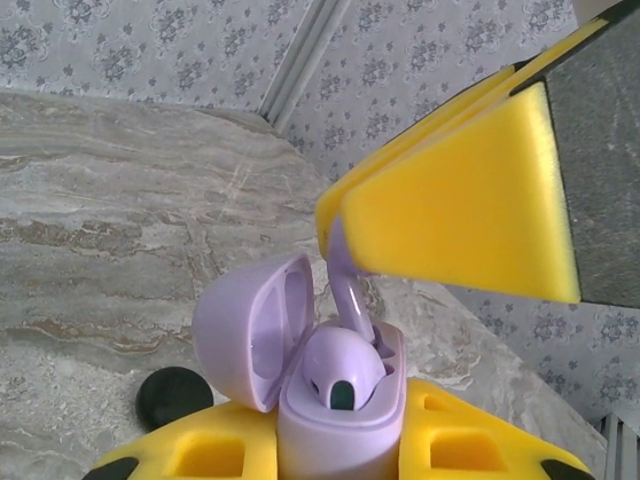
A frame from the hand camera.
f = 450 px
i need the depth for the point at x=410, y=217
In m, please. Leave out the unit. 0.077
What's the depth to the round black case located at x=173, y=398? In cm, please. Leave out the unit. 28.9
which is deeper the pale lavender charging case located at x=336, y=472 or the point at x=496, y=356 point at x=496, y=356
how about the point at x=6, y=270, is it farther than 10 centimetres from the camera yes
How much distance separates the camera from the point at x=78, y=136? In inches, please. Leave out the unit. 18.8
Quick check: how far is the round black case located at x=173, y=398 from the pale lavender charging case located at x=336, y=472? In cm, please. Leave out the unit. 25.0
